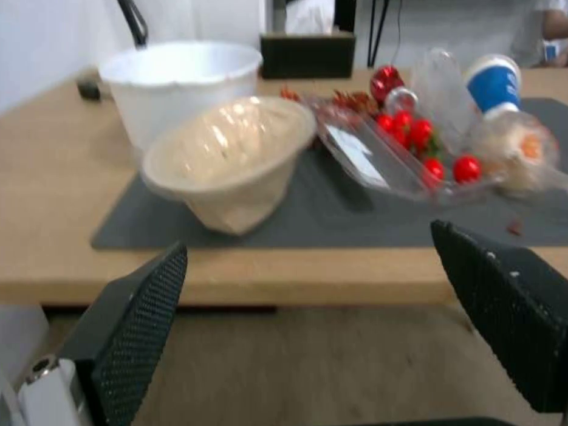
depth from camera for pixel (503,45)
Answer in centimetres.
261.2
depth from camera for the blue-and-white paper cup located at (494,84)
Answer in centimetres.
42.3
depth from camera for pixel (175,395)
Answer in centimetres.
92.2
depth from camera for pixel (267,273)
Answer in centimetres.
25.1
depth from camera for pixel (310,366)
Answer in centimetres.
99.5
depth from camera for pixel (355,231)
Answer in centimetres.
29.1
